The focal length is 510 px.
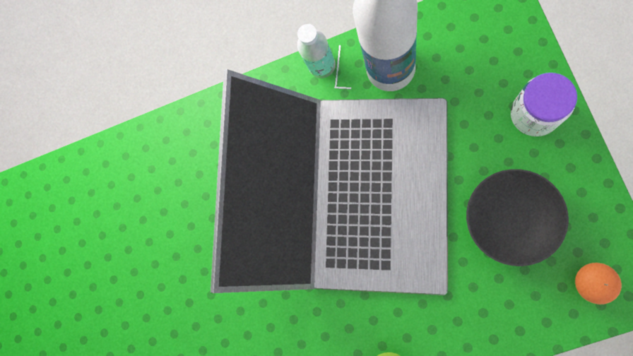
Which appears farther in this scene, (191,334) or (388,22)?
(191,334)

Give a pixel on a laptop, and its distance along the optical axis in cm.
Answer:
[329, 192], 90.6 cm

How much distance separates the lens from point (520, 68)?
89.0cm

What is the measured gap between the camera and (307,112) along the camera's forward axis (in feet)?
2.973

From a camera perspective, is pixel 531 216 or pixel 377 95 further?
pixel 377 95

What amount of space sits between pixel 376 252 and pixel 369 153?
172 millimetres

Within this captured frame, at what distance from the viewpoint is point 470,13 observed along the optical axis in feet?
3.017

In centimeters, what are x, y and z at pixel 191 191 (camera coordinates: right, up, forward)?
(-23.6, -2.5, 96.5)

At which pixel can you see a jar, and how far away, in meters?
[543,104], 0.777 meters

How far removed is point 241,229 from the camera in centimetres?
78.6

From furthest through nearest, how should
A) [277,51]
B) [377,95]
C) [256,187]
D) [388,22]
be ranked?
[277,51] → [377,95] → [256,187] → [388,22]

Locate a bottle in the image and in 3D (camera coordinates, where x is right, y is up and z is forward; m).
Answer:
(315, 51), at (-0.002, 0.207, 0.843)

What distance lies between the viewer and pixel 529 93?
2.569ft

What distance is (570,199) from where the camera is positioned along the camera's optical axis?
0.846 m

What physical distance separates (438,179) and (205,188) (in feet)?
1.394

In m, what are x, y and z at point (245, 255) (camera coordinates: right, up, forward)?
(-0.109, -0.119, 0.787)

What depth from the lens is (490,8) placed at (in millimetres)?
915

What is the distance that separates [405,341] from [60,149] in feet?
2.489

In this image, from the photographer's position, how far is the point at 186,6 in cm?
201.2

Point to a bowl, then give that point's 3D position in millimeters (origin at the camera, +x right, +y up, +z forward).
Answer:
(517, 217), at (333, -66, 852)

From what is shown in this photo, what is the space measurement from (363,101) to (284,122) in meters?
0.155
